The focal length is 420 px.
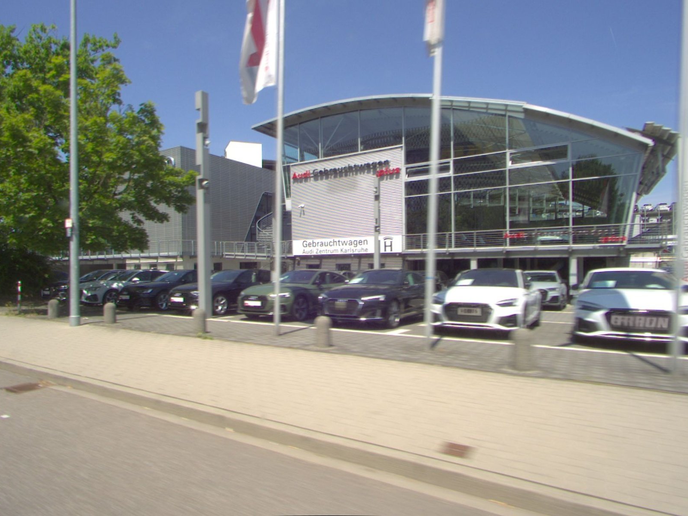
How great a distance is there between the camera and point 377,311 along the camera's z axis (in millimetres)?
9252

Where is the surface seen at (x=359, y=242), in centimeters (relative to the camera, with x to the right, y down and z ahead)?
(97, -91, 2670)

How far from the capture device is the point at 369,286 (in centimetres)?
997

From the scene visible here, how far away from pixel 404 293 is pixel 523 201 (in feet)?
112

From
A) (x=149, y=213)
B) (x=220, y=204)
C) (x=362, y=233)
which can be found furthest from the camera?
(x=220, y=204)

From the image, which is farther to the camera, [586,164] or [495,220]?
[495,220]

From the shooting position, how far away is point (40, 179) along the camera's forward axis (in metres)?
10.7

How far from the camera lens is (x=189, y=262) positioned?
124ft

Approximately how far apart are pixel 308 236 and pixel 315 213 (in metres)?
1.67

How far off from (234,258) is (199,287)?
32.2 meters

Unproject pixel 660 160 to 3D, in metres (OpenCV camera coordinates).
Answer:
(15.22, -4.51, 21.14)

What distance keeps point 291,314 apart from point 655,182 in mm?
23368

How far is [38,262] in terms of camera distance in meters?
19.2

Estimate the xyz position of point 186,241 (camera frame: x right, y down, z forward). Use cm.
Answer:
(-1407, -137, 3717)

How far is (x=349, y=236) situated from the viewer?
28387mm

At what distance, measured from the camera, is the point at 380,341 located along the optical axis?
763cm

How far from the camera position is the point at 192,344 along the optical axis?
717 centimetres

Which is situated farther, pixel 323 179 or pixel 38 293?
pixel 323 179

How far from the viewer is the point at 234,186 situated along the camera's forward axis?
42453mm

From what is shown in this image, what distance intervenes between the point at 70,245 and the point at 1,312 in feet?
10.8

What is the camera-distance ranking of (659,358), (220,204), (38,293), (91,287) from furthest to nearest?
(220,204)
(38,293)
(91,287)
(659,358)

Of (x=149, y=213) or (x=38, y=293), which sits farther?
(x=38, y=293)

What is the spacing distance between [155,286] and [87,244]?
266 cm
